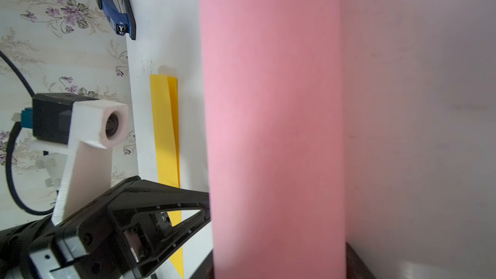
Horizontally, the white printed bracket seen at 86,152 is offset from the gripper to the left.
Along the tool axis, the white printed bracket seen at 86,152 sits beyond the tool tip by 6.5 centimetres.
